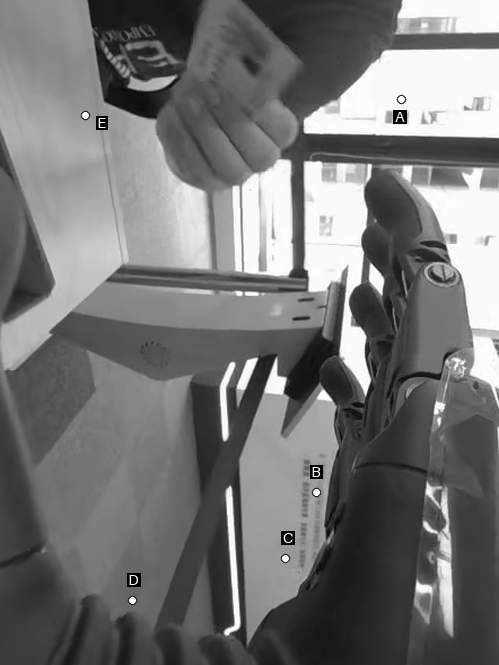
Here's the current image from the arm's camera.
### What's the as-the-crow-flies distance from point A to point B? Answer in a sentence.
Point A and point B sit about 263 cm from each other.

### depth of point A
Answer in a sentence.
The estimated depth of point A from the camera is 282 cm.

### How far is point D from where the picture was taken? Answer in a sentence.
The range from the camera to point D is 272 cm.

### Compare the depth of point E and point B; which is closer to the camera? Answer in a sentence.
When point E and point B are compared by distance to the camera, the closer is point E.

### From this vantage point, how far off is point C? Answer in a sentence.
The distance from the camera to point C is 381 cm.

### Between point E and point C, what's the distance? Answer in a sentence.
Point C lies at a distance from point E of about 385 cm.

